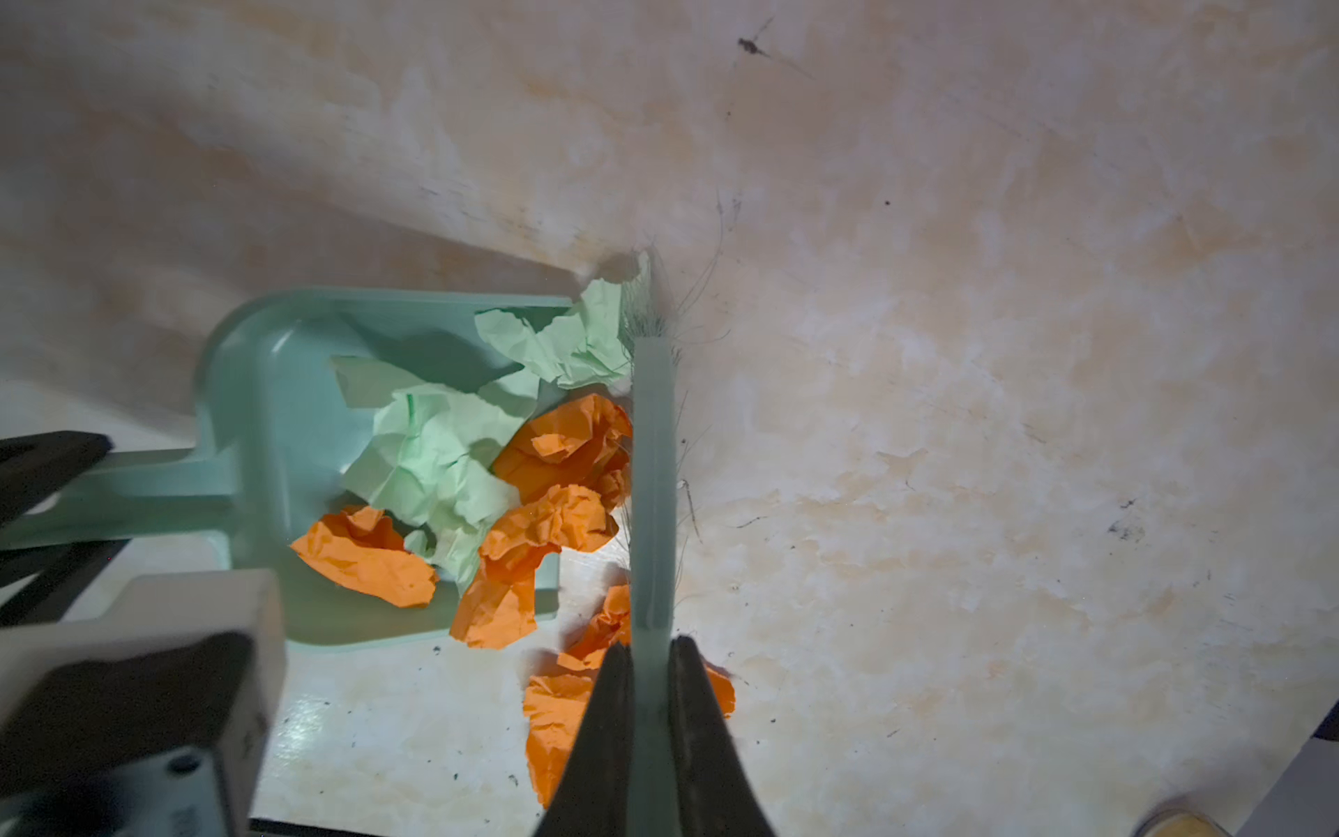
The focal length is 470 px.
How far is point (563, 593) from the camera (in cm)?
23.7
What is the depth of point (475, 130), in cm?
18.4
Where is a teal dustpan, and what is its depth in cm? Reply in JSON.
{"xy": [253, 486], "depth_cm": 18.7}
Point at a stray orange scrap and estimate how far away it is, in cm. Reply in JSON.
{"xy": [351, 545], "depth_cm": 19.0}
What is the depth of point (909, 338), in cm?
22.9
